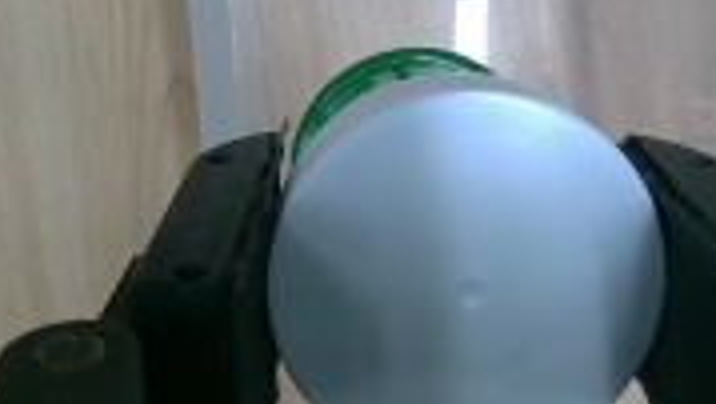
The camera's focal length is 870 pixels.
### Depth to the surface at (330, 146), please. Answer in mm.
around 84 millimetres

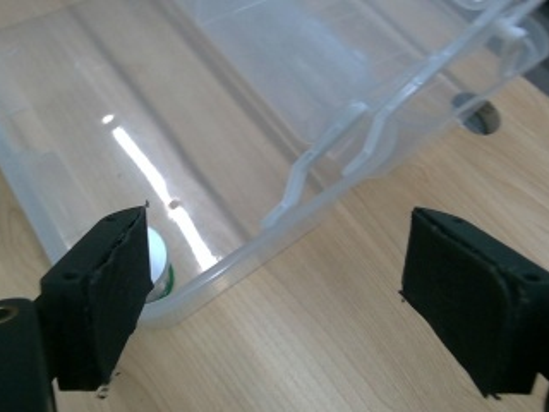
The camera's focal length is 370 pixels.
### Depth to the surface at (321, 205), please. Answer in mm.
around 191 millimetres

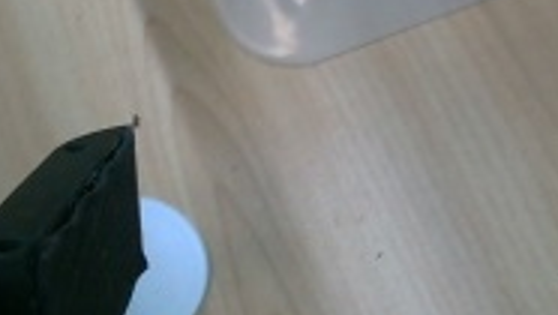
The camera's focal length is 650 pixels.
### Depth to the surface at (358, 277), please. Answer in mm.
around 229 millimetres

